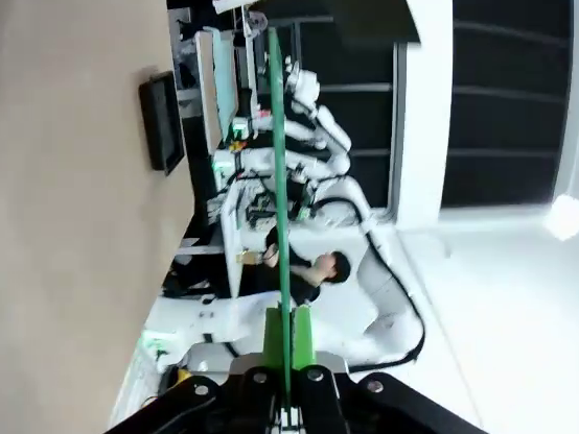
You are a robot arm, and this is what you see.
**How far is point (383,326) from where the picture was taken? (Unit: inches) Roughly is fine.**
36 in

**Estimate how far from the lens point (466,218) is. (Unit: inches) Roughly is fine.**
215 in

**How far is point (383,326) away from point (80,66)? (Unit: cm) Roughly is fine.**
86 cm

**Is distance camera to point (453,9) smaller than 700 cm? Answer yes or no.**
yes

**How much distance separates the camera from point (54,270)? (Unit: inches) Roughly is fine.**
14 in

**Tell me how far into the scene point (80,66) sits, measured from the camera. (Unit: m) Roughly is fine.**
0.41 m

